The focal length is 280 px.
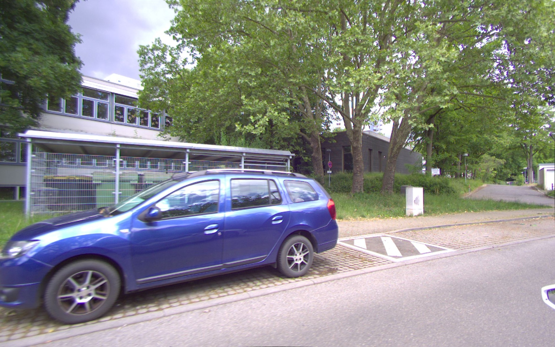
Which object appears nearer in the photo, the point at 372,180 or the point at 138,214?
the point at 138,214

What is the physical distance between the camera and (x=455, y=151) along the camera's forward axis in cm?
3724

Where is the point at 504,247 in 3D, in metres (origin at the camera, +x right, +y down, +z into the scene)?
(4.98, 1.52, 6.31)

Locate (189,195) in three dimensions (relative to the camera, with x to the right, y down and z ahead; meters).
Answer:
(-1.49, 0.31, 4.71)

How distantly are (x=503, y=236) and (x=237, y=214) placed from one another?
727cm

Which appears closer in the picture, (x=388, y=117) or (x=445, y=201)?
(x=388, y=117)

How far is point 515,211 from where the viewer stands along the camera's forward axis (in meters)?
12.2

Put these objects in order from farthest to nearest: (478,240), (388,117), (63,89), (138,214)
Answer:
(63,89), (388,117), (478,240), (138,214)

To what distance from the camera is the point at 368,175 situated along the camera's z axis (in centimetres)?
2691

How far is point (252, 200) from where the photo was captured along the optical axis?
476 centimetres

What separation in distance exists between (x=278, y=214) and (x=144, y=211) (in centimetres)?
172

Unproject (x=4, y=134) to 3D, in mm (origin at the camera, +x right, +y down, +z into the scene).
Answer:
(-22658, -3280, 23425)

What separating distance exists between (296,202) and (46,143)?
31.9ft

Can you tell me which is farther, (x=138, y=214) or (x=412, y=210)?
(x=412, y=210)

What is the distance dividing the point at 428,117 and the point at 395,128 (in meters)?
13.7

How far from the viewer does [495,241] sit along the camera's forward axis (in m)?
6.74

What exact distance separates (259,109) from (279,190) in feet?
26.5

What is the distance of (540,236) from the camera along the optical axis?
748cm

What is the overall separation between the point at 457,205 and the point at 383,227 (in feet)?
24.8

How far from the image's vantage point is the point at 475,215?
10.9 m

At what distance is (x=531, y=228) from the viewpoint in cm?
852

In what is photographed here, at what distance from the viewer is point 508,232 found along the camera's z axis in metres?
7.74

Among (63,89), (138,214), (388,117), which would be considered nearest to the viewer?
(138,214)
